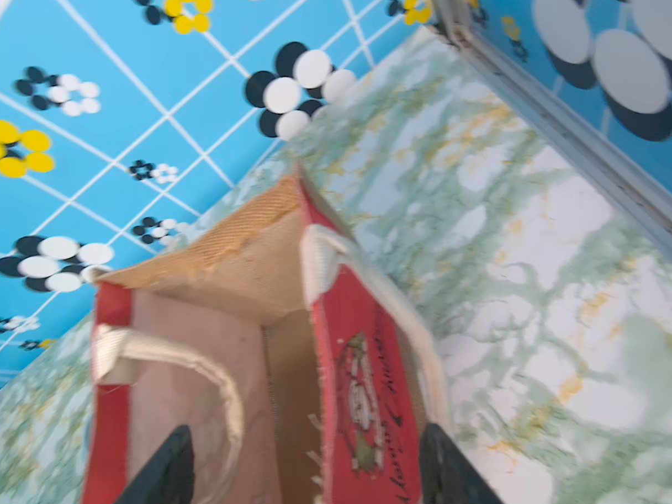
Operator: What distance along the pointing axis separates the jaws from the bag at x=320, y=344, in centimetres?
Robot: The bag at x=320, y=344 is 7.9 cm ahead.
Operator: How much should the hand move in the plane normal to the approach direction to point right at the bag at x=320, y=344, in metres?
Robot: It's 0.013 m to the right and 0.038 m down in the gripper's frame.
